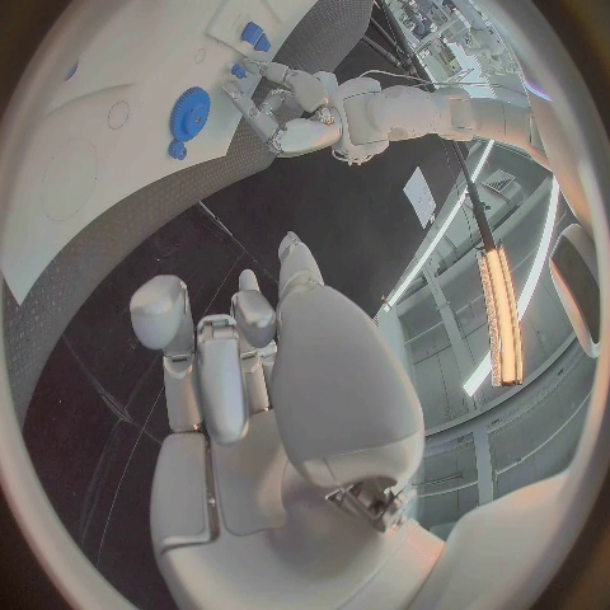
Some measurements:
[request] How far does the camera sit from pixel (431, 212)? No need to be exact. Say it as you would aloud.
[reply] ninety-two centimetres
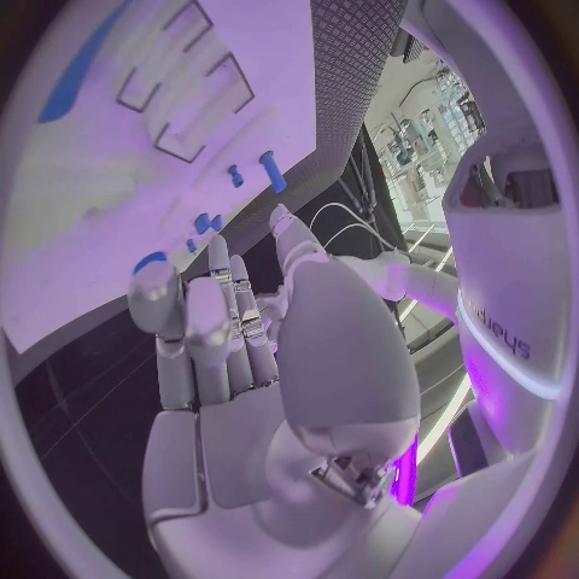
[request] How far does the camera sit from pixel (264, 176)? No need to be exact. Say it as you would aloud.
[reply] twenty-five centimetres
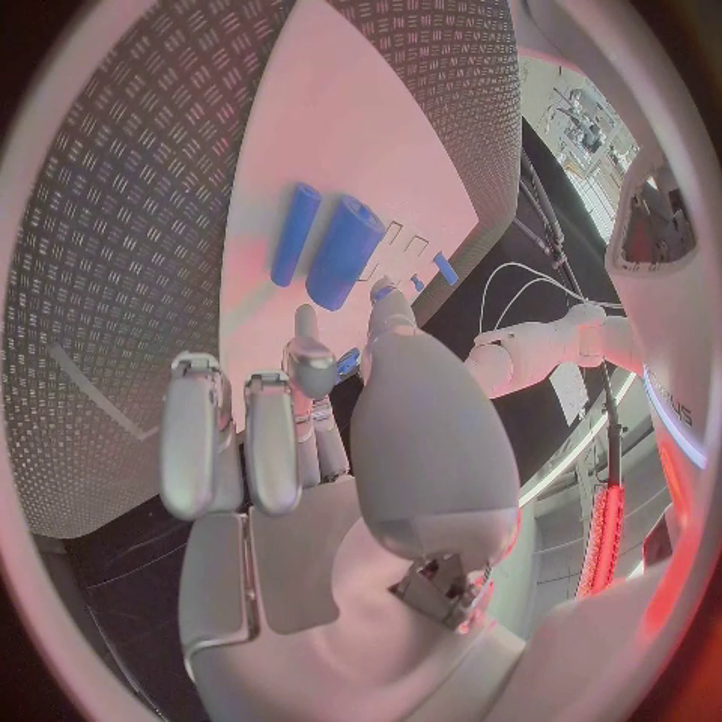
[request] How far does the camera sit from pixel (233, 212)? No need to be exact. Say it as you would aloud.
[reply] eight centimetres
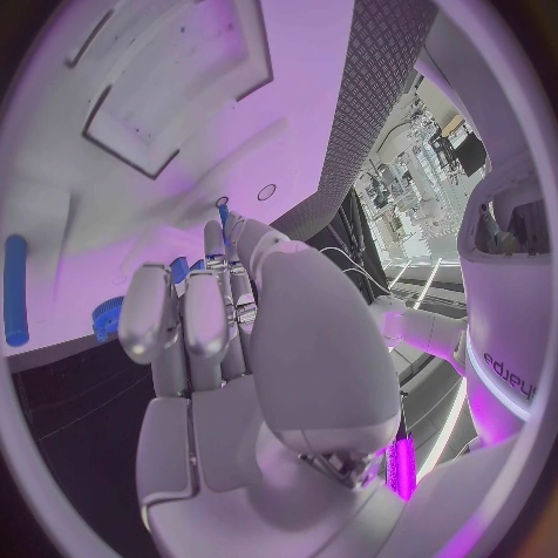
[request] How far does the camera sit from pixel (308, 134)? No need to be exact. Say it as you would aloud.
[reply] twelve centimetres
